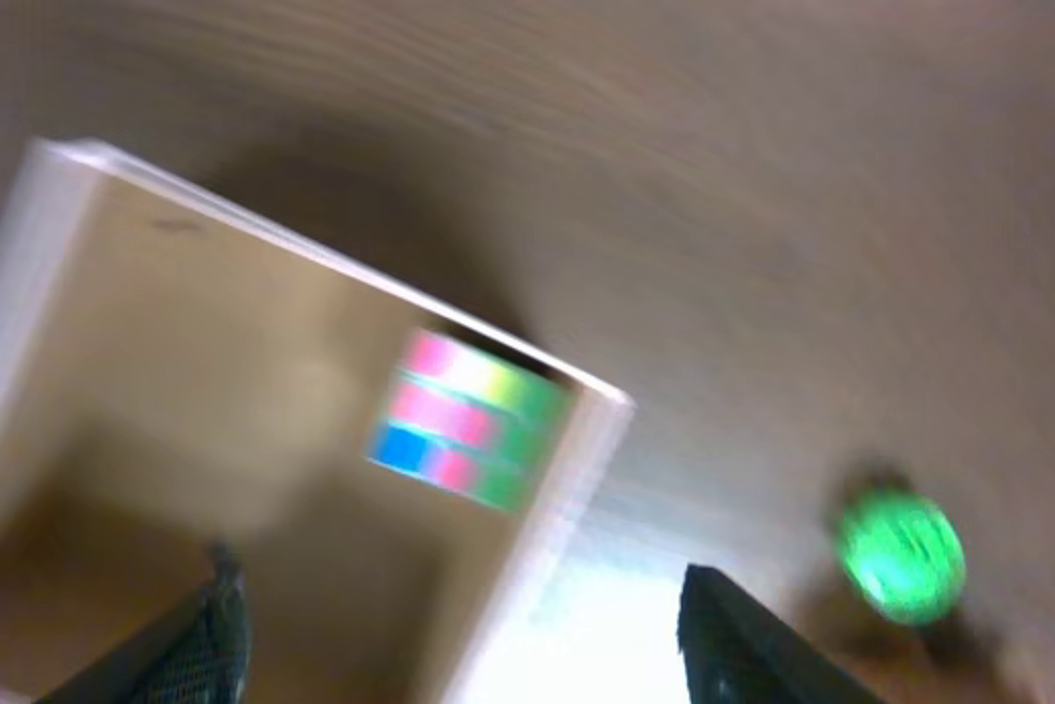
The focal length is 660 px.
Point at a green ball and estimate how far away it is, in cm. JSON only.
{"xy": [897, 540], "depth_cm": 32.5}
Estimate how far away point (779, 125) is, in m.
0.316
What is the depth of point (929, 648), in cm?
36.4
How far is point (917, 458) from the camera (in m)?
0.347
